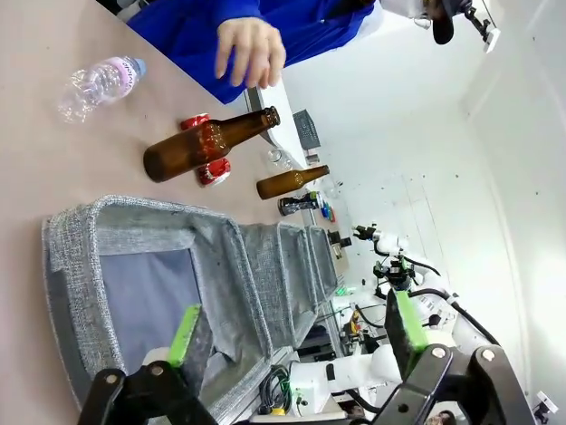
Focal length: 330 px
Let me know the depth of point (10, 206). -> approx. 0.21 m
What's the camera's distance to point (84, 34)? -> approx. 0.34 m
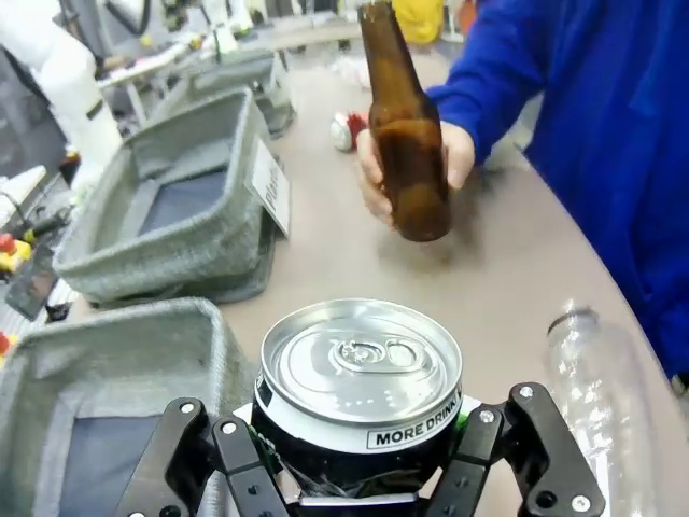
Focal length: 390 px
Let me know the depth of point (256, 22). -> approx. 2.70 m
What's the camera's distance to point (155, 477)? -> approx. 0.08 m
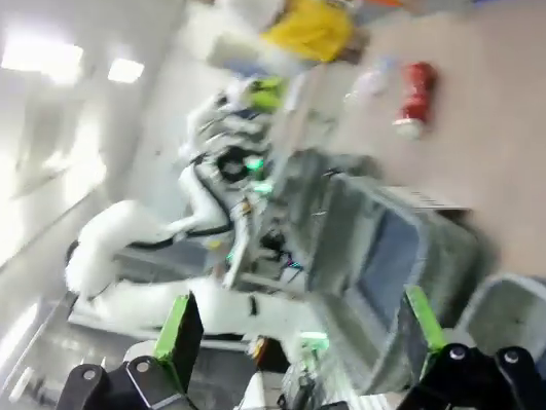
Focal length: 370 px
Let me know the depth of point (68, 184). -> approx. 3.31 m
What's the camera's distance to point (526, 339)? -> approx. 0.26 m
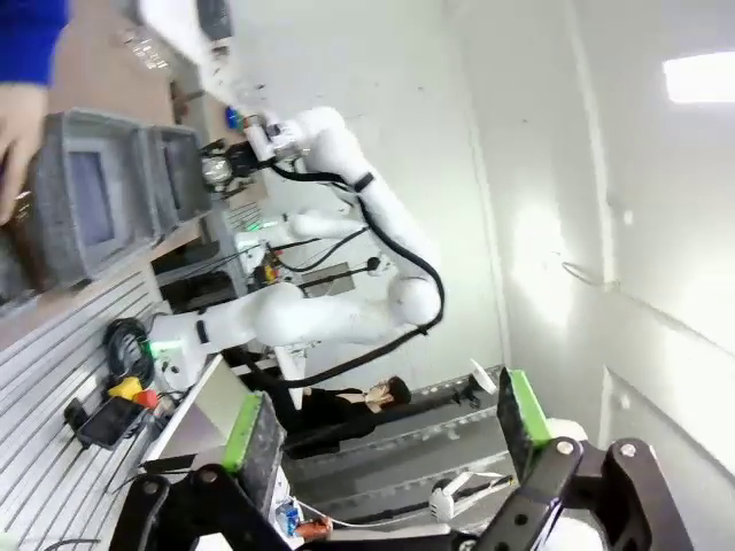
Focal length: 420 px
Let me know the depth of point (596, 352). -> approx. 2.47 m
What's the camera's distance to point (415, 180)? -> approx. 3.70 m
